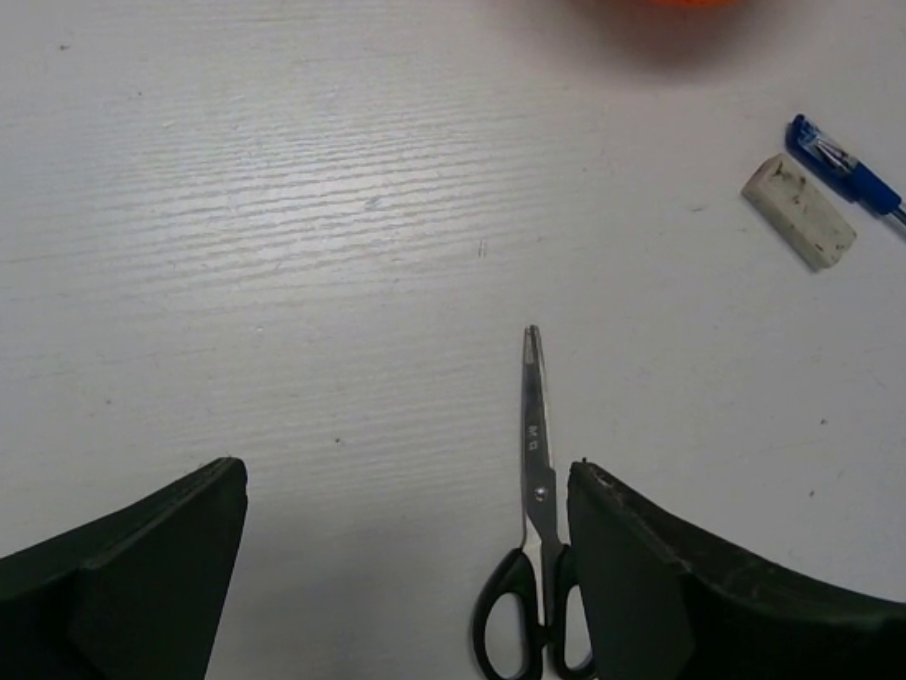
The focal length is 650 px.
From the image, estimate how long the eraser at 778,190 really is. Measure in inches. Answer in JSON.
Answer:
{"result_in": 2.2}
Find the distance between the eraser at 778,190 and the camera. Measure in inches. Answer in JSON.
Answer:
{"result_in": 11.2}
